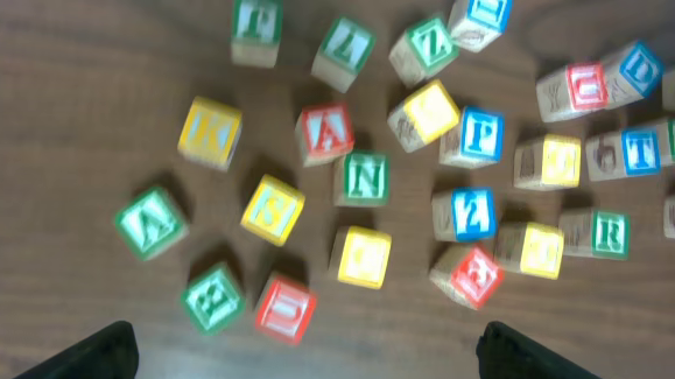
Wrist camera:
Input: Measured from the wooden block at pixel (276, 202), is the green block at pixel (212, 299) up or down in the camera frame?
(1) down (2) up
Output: 1
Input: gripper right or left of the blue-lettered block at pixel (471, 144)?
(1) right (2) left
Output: 2
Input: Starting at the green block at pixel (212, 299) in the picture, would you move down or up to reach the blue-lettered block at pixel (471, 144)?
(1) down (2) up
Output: 2
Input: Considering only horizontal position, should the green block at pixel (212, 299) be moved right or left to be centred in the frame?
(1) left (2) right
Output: 2
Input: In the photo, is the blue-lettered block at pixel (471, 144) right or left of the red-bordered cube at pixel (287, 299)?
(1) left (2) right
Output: 2
